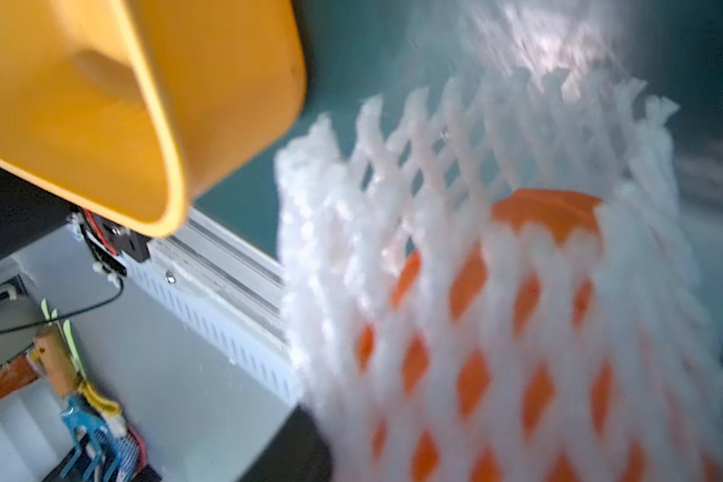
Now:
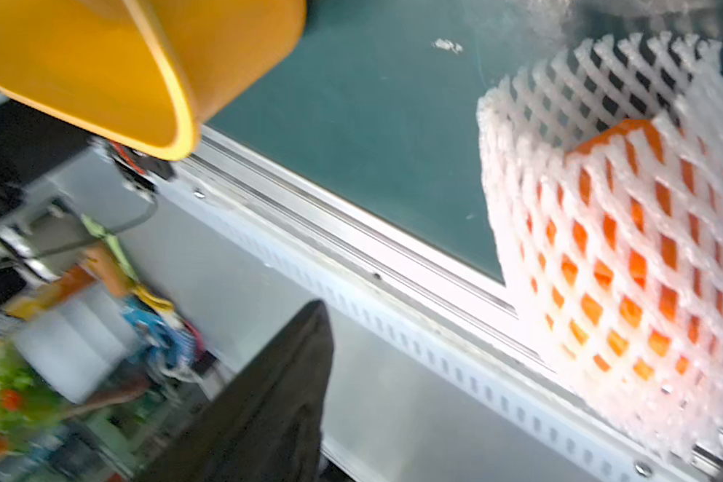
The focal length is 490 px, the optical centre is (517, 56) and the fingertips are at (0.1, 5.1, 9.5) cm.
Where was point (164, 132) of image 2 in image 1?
[153, 206]
